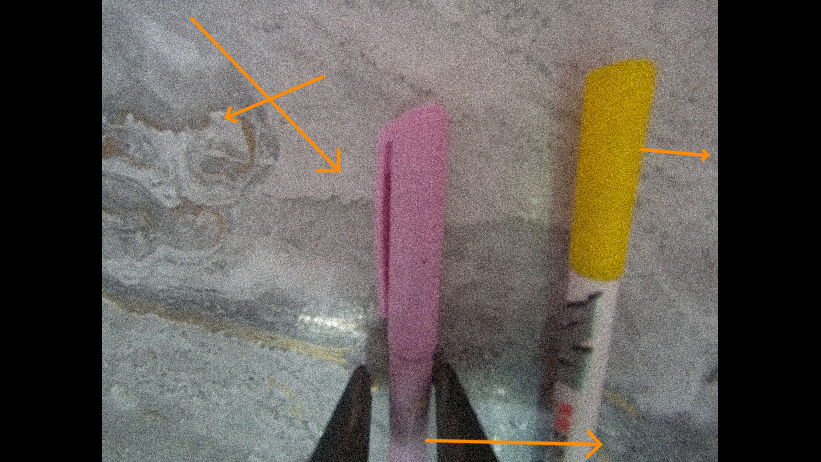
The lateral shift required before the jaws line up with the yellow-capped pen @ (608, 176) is 0.04 m to the right.
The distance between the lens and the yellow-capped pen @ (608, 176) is 0.07 m.
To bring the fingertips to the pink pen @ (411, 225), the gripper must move 0.00 m to the right, 0.05 m up and 0.00 m forward.
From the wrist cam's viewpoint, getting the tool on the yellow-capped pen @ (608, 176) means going up.
